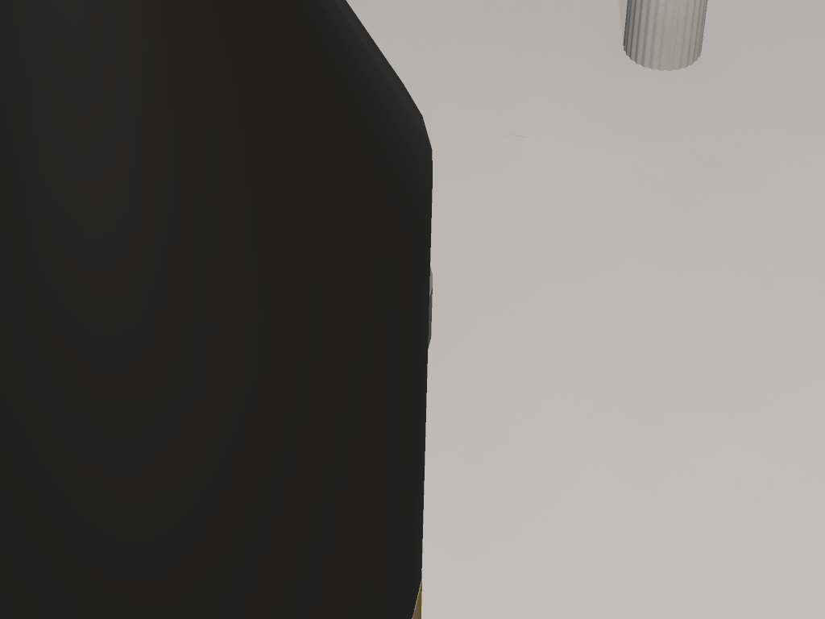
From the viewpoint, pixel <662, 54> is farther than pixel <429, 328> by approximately 9.6 cm.
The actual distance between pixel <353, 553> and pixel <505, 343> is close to 31.0 cm.
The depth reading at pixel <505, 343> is 60.7 cm.
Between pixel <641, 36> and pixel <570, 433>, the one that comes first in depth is pixel <570, 433>.
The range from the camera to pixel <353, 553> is 30.0 cm.
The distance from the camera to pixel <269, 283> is 26.2 cm.
